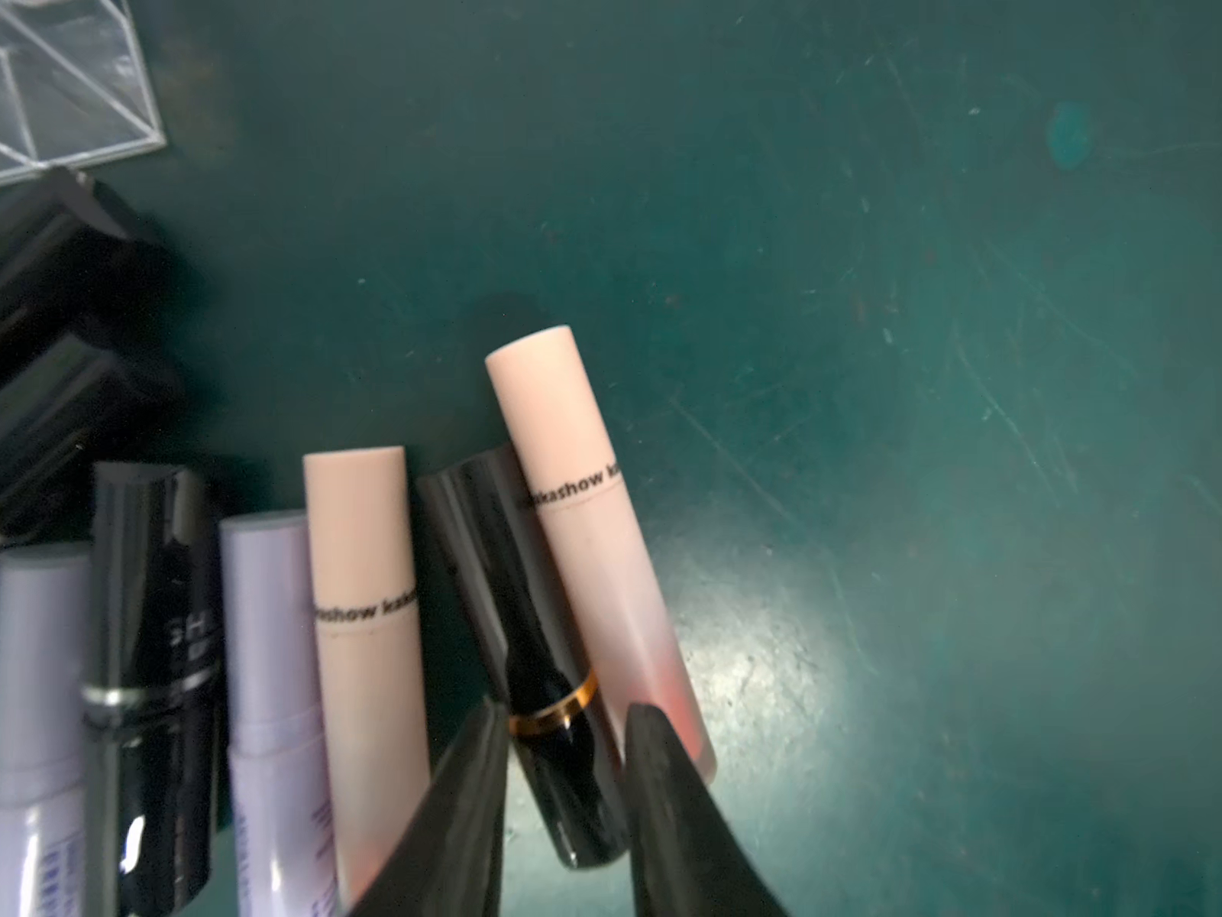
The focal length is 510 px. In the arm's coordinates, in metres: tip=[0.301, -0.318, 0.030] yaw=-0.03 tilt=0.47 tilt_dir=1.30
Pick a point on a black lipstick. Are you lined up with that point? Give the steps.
Black lipstick: at (477, 494)
Going straight down, the gripper lands at: (568, 734)
Gap right in the picture ≈ -0.016 m
Gap up in the picture ≈ 0.043 m
Picture right, in the arm's axes = (cos(yaw), sin(yaw)) = (cos(-0.03), sin(-0.03)) = (1.000, -0.030)
Picture up, in the arm's axes = (-sin(yaw), cos(yaw)) = (0.030, 1.000)
Move = gap right · picture right + gap up · picture up = -0.016 · (1.000, -0.030) + 0.043 · (0.030, 1.000) = (-0.015, 0.043) m
New position = tip + move = (0.301, -0.318) + (-0.015, 0.043) = (0.286, -0.275) m
Distance to move = √((-0.015)² + 0.043²) = 0.046 m
Lined up (within 0.02 m)? 0.046 ≥ 0.02, so no
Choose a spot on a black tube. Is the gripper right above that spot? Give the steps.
Black tube: at (54, 256)
Going straight down, the gripper lands at: (568, 734)
Gap right in the picture ≈ -0.090 m
Gap up in the picture ≈ 0.082 m
Picture right, in the arm's axes = (cos(yaw), sin(yaw)) = (cos(-0.03), sin(-0.03)) = (1.000, -0.030)
Picture up, in the arm's axes = (-sin(yaw), cos(yaw)) = (0.030, 1.000)
Move = gap right · picture right + gap up · picture up = -0.090 · (1.000, -0.030) + 0.082 · (0.030, 1.000) = (-0.088, 0.085) m
New position = tip + move = (0.301, -0.318) + (-0.088, 0.085) = (0.213, -0.233) m
Distance to move = √((-0.088)² + 0.085²) = 0.122 m
Lined up (within 0.02 m)? 0.122 ≥ 0.02, so no
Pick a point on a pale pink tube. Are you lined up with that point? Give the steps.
Pale pink tube: at (538, 374)
Going straight down, the gripper lands at: (568, 734)
Gap right in the picture ≈ -0.006 m
Gap up in the picture ≈ 0.063 m
Picture right, in the arm's axes = (cos(yaw), sin(yaw)) = (cos(-0.03), sin(-0.03)) = (1.000, -0.030)
Picture up, in the arm's axes = (-sin(yaw), cos(yaw)) = (0.030, 1.000)
Move = gap right · picture right + gap up · picture up = -0.006 · (1.000, -0.030) + 0.063 · (0.030, 1.000) = (-0.004, 0.063) m
New position = tip + move = (0.301, -0.318) + (-0.004, 0.063) = (0.297, -0.255) m
Distance to move = √((-0.004)² + 0.063²) = 0.063 m
Lined up (within 0.02 m)? 0.063 ≥ 0.02, so no
